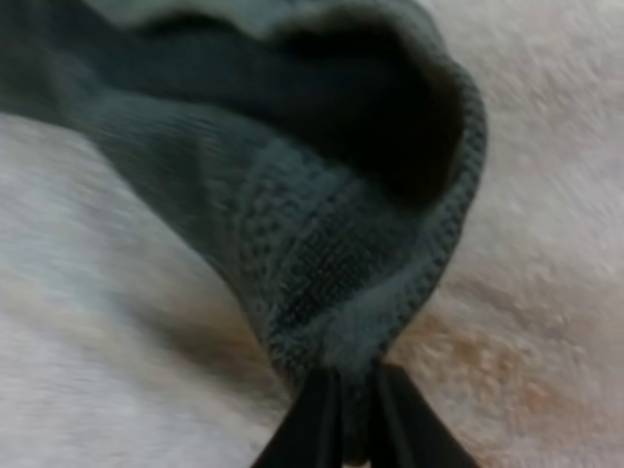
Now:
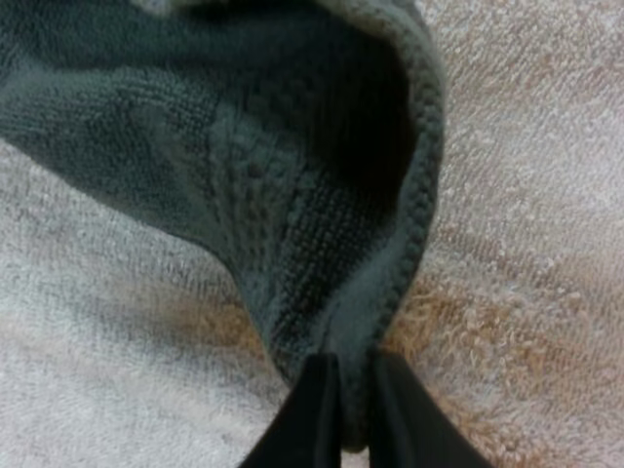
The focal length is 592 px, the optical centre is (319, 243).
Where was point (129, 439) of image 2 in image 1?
[167, 438]
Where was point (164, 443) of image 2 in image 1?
[198, 445]
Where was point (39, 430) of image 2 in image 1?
[86, 423]
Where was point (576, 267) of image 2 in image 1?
[581, 323]
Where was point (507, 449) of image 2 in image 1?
out of view
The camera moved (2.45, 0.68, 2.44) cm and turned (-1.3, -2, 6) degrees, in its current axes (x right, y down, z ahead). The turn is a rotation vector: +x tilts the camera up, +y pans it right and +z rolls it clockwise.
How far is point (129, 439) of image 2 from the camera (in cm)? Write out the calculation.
In image 1: (167, 438)
Lens distortion: small
Without the rotation = (167, 438) rotated by (1.3, 2, -6) degrees = (210, 435)
Parallax in x = 210 - 129 = 81 px
Pixels from centre = 210 - 319 = -109 px
Depth = (focal length * move right - pixels from centre * move ahead) / parallax = (592 * 2.45 - (-109) * 2.44) / 81 = (1450.4 - (-265.96)) / 81 = 1716.36 / 81 = 21.2 cm
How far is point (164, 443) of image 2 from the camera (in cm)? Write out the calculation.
In image 1: (198, 445)
Lens distortion: small
Without the rotation = (198, 445) rotated by (1.3, 2, -6) degrees = (241, 439)
Parallax in x = 241 - 164 = 77 px
Pixels from centre = 241 - 319 = -78 px
Depth = (focal length * move right - pixels from centre * move ahead) / parallax = (592 * 2.45 - (-78) * 2.44) / 77 = (1450.4 - (-190.32)) / 77 = 1640.72 / 77 = 21.3 cm
